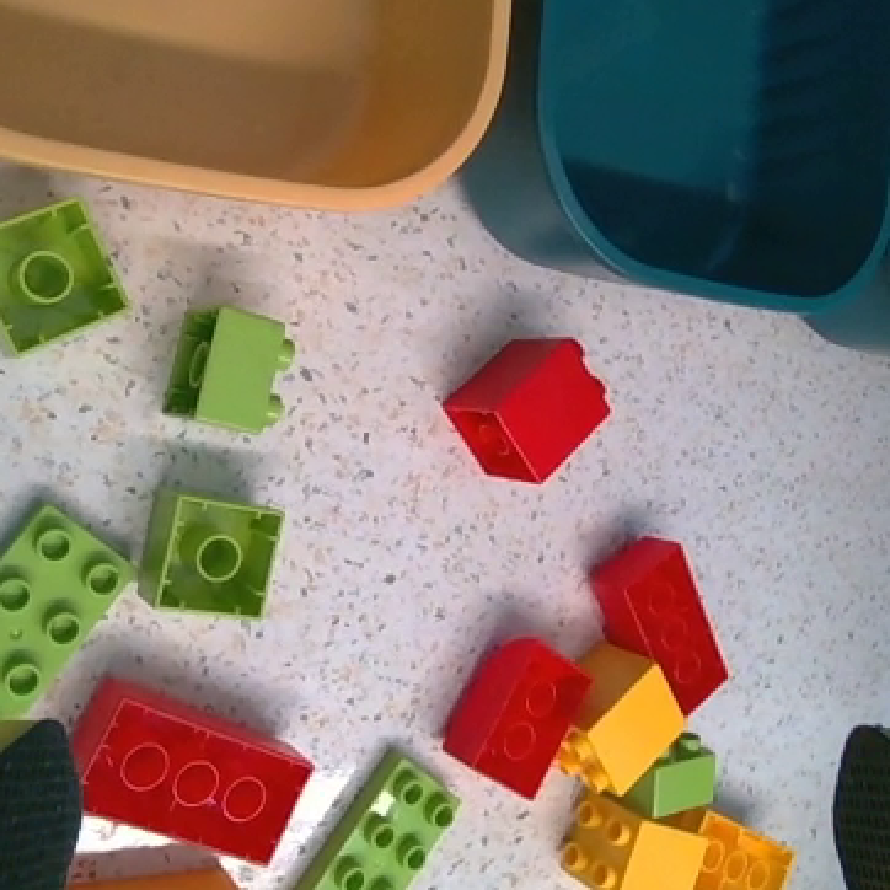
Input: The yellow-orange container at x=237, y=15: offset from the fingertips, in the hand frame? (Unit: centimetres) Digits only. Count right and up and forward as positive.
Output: -6.6, 5.2, 23.4
